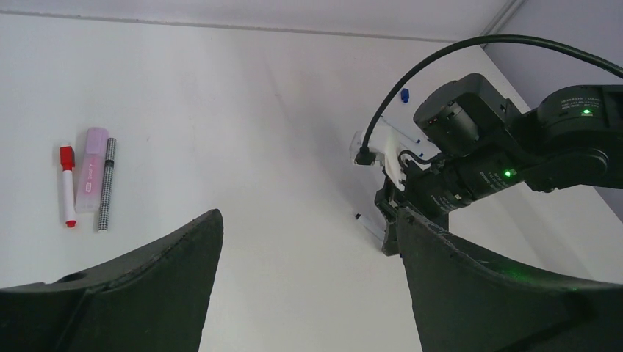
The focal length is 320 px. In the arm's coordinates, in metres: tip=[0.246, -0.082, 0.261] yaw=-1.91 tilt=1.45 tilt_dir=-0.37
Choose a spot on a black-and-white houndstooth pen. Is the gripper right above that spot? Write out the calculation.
Black-and-white houndstooth pen: at (111, 144)
Going straight down, the gripper lands at: (247, 309)
Error right in the image ≈ -0.196 m
Error up in the image ≈ 0.190 m
Image right, in the arm's axes = (cos(yaw), sin(yaw)) = (cos(-1.91), sin(-1.91)) = (-0.333, -0.943)
Image up, in the arm's axes = (-sin(yaw), cos(yaw)) = (0.943, -0.333)
Move = error right × image right + error up × image up = -0.196 × (-0.333, -0.943) + 0.190 × (0.943, -0.333) = (0.244, 0.122) m
New position = tip + move = (0.246, -0.082) + (0.244, 0.122) = (0.490, 0.040) m
Distance to move = √(0.244² + 0.122²) = 0.273 m
Lined up (within 0.02 m)? 0.273 ≥ 0.02, so no
